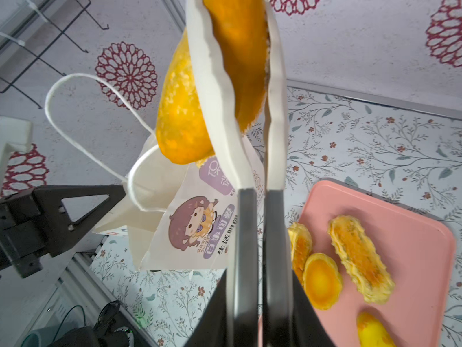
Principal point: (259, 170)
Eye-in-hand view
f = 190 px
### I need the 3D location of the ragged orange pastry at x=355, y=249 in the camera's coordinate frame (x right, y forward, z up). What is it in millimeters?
(175, 356, -138)

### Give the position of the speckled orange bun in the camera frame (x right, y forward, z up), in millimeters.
(-10, 85, 62)

